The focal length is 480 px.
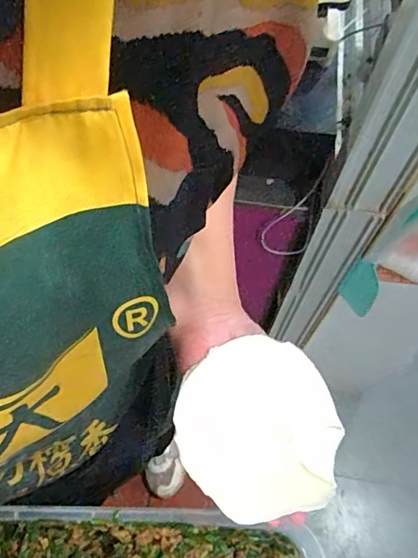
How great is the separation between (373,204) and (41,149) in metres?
0.529

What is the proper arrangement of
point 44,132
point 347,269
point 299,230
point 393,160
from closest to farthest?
point 44,132 < point 393,160 < point 299,230 < point 347,269

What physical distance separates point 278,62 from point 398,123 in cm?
31.3

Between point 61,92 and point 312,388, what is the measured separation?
0.281 metres

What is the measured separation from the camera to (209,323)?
344mm

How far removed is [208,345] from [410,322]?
889 mm

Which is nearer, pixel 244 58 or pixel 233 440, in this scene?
pixel 244 58

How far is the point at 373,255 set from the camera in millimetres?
785

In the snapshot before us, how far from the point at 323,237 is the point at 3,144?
60.0 cm

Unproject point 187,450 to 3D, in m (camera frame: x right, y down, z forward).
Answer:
(-0.016, 0.120, 0.331)

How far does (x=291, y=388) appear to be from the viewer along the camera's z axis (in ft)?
1.187

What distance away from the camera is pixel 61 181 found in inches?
7.17

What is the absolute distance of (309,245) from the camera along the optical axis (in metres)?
0.735

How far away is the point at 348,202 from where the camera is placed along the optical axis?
634 mm

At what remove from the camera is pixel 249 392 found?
35.4 centimetres

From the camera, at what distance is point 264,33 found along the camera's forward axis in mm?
224

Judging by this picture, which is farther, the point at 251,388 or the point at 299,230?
the point at 299,230

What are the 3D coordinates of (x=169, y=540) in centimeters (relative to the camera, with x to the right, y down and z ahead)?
(-3.5, 22.4, 40.2)

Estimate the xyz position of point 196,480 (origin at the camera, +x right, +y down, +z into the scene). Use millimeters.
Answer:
(-10, 138, 326)

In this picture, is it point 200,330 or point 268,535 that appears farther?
point 268,535

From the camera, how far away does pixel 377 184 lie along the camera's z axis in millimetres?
589

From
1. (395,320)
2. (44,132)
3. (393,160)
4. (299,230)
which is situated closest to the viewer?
(44,132)

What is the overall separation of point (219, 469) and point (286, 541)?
0.307 ft
